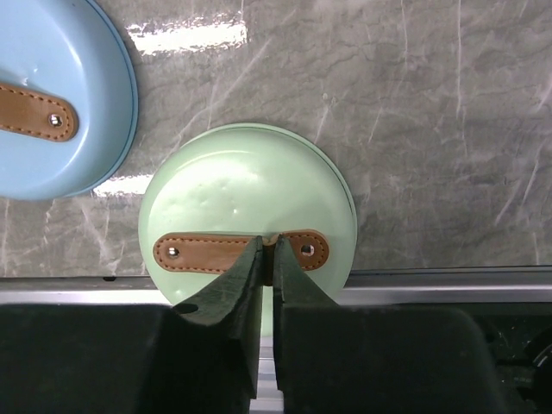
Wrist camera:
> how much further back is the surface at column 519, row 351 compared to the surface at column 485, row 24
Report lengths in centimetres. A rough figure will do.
4
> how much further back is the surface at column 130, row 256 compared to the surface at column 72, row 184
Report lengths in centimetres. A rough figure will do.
3
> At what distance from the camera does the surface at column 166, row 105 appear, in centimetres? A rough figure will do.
17
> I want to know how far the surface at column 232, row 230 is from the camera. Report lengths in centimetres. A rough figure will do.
16
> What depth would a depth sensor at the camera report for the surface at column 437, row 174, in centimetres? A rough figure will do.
16
